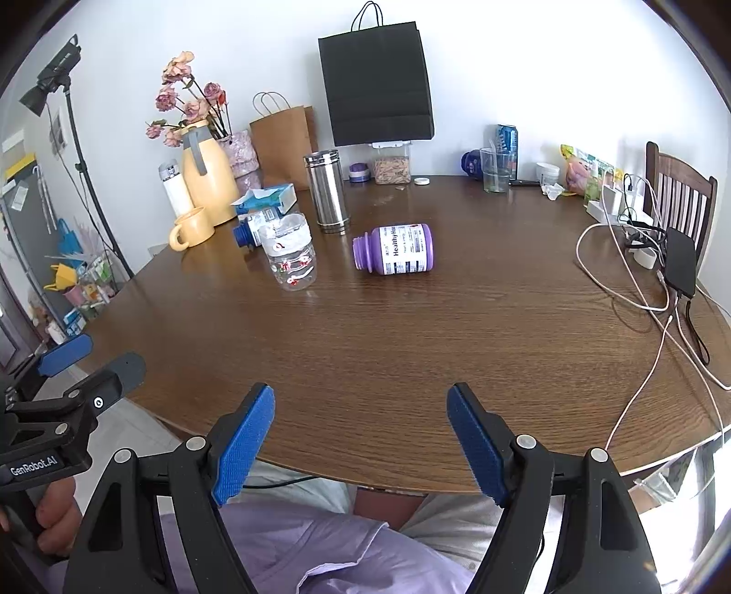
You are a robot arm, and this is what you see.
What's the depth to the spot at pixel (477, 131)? The spot at pixel (477, 131) sits about 61.7 cm away.
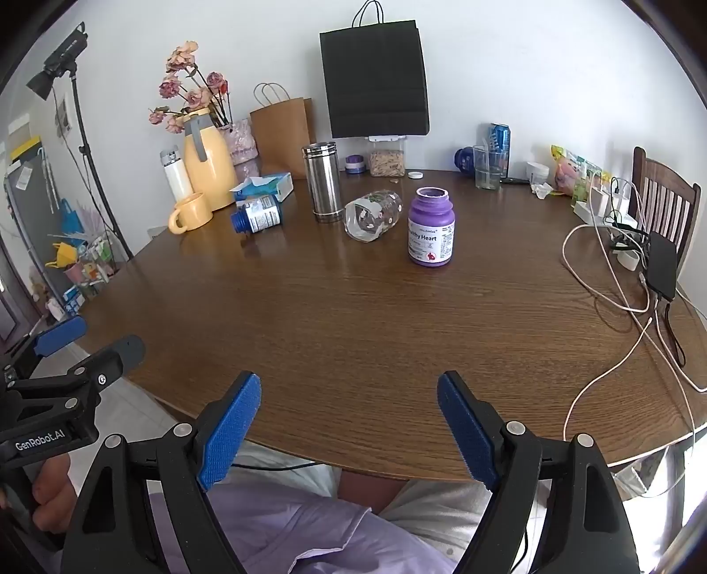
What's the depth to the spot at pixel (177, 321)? The spot at pixel (177, 321) sits about 34.1 cm away.
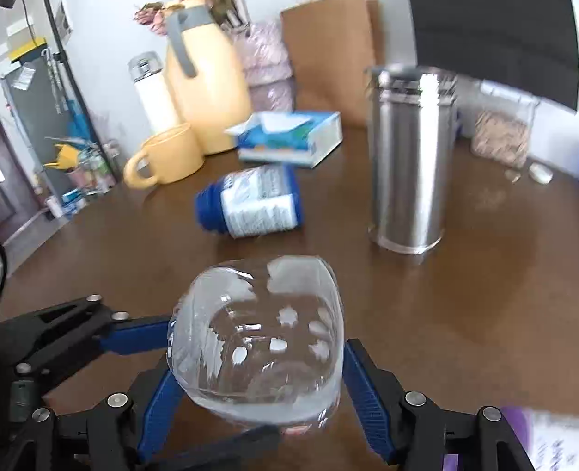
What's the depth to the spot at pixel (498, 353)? The spot at pixel (498, 353) sits about 14.3 cm away.
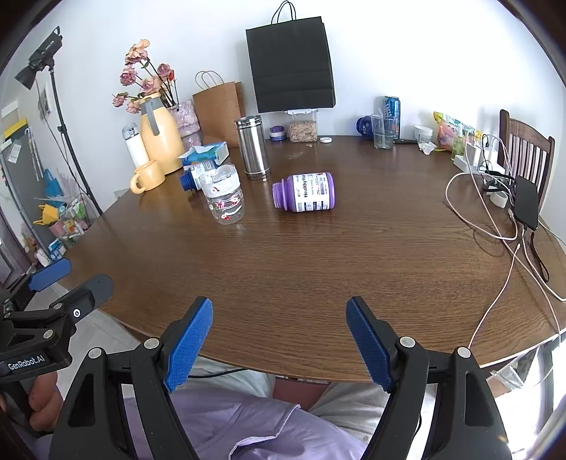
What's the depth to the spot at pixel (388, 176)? The spot at pixel (388, 176) sits about 44.3 cm away.
